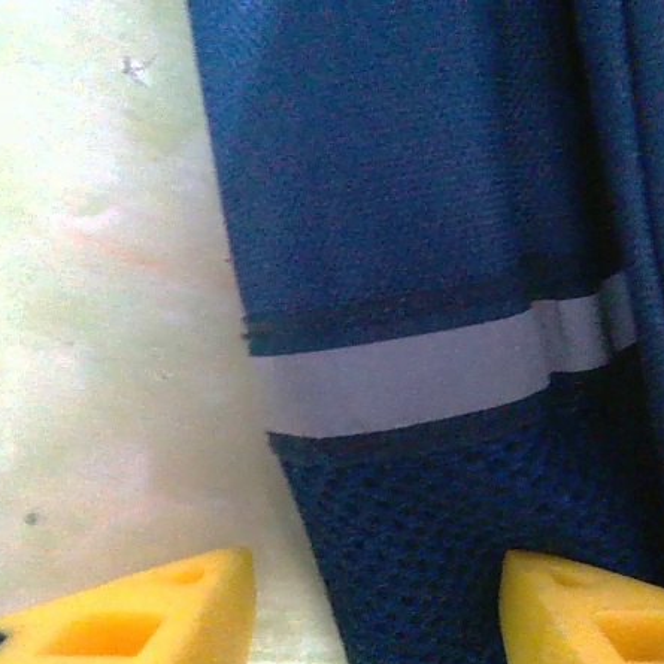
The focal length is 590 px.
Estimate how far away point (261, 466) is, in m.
0.096
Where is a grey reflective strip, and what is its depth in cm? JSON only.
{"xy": [446, 373], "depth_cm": 8.1}
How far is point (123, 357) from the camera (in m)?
0.087
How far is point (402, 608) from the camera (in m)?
0.087
